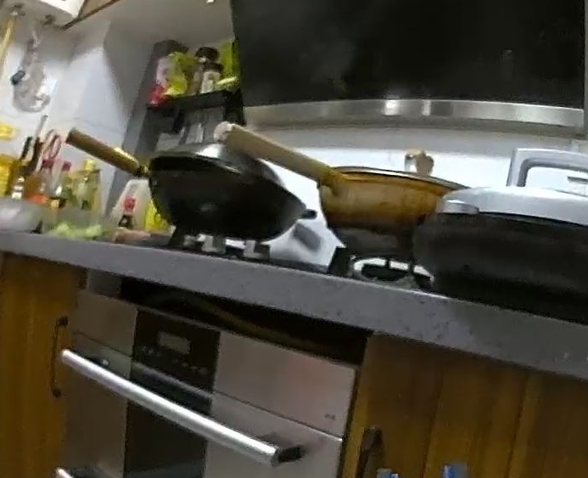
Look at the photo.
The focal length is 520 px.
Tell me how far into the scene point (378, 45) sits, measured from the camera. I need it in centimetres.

It's 112.7 cm away.

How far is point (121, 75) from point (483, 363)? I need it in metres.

~1.684 m

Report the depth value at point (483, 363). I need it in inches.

Looks like 17.2 in.

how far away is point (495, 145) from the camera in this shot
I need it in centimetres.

105.5 cm, roughly.

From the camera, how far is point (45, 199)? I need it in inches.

I'd estimate 58.8 in.

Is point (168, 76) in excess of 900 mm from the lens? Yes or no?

yes

